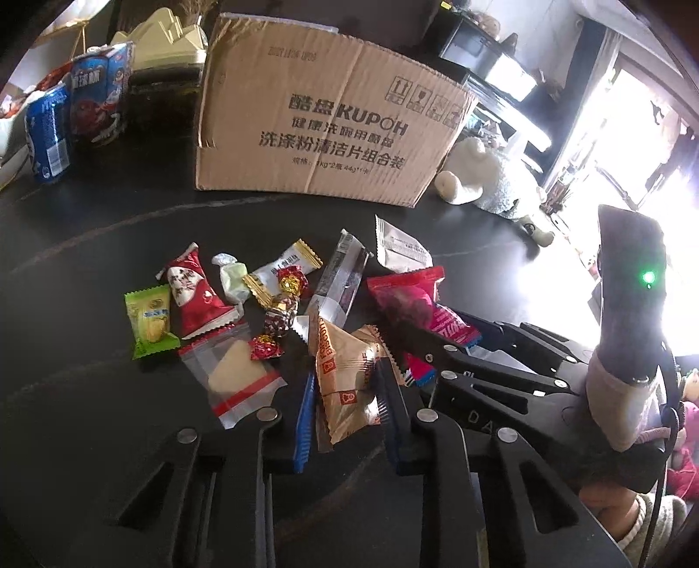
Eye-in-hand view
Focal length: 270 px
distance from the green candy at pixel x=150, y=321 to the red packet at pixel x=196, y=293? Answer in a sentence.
Measured point to point, the green candy at pixel x=150, y=321 and the red packet at pixel x=196, y=293 are 3.2 centimetres apart.
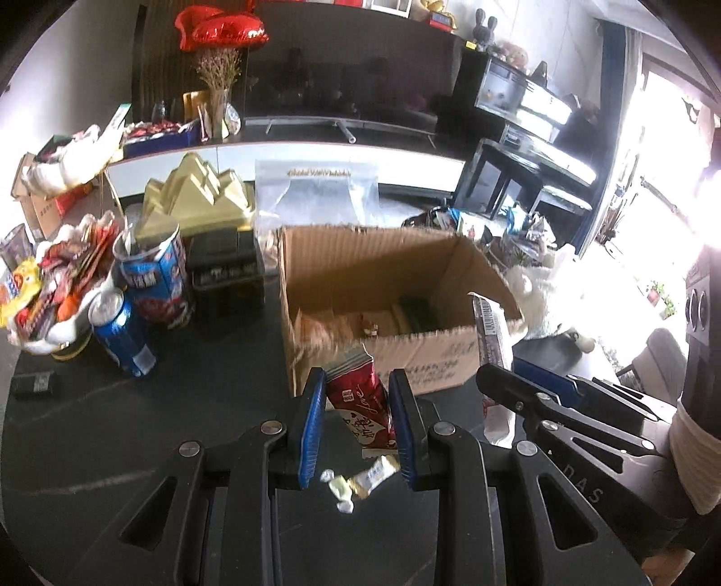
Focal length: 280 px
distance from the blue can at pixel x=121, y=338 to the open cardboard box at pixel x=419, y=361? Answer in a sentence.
Measured point to point, the blue can at pixel x=121, y=338 and the open cardboard box at pixel x=419, y=361 are 31.9 centimetres apart.
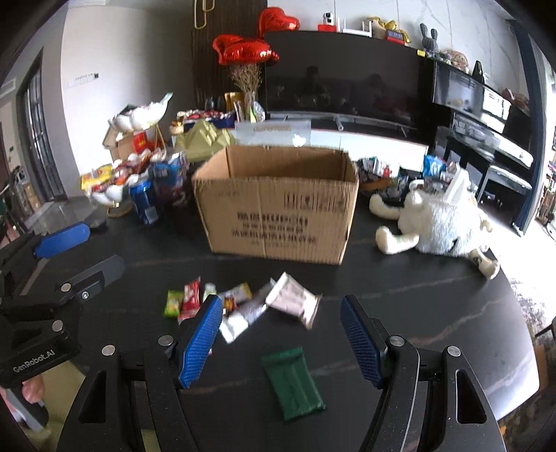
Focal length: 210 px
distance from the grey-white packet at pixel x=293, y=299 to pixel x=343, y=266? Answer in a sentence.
Measured point to point, the grey-white packet at pixel x=293, y=299 and pixel x=343, y=266 are 12.2 centimetres apart.
